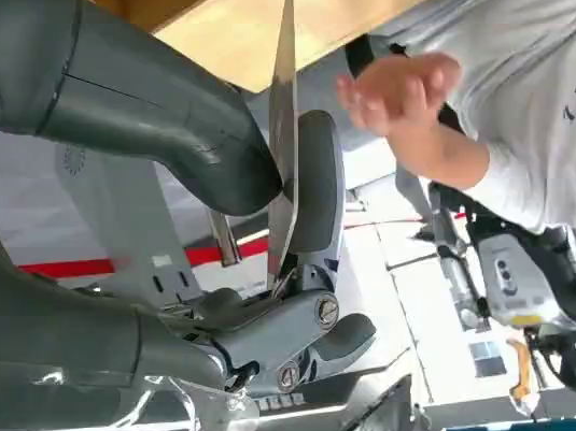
Tell me the distance between the camera and point 311,397.
Answer: 470 centimeters
What distance separates point 541,315 from the camera?
Answer: 158 centimeters
Say the depth of point 563,42.
Answer: 72 centimeters
What's the depth to point 378,356?
Answer: 501 centimeters
Distance of point 154,263 from the lens?
Answer: 121 centimeters
Could you estimate how far point 519,343 is from the camera?
Answer: 166 centimeters
Are the camera and point 112,232 separated by more than 70 centimeters? (Y/N)
Answer: Y
